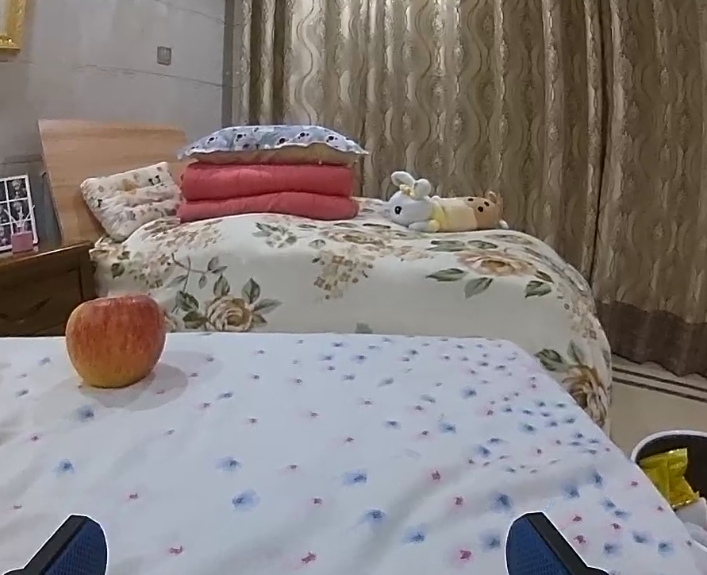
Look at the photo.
### what is distance between the spot at pixel (224, 122) and the spot at pixel (439, 414)
[feet] Return JSON.
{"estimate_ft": 8.1}

### depth check: the spot at pixel (439, 414) vs the spot at pixel (382, 185), which is farther
Return JSON.
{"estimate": "spot at pixel (382, 185)"}

### Which is closest to the camera between the spot at pixel (552, 261) and the spot at pixel (402, 329)? Return JSON.
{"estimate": "spot at pixel (402, 329)"}

### The spot at pixel (224, 122) — depth, in feet? Return JSON.
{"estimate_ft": 8.1}

### Looking at this photo, what's the depth of the spot at pixel (570, 422), in feet? Return JSON.
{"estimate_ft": 1.2}

### Report the depth value at the spot at pixel (38, 142). [feet] Return JSON.
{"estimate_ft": 4.8}

